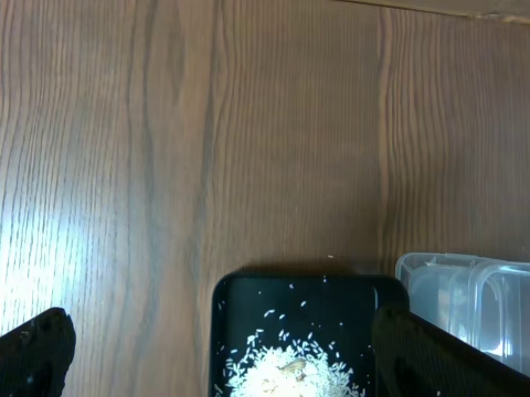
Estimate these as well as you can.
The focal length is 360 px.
In camera coordinates, the black tray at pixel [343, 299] has a depth of 369 mm.
In this image, the black tray sits on the gripper's right.
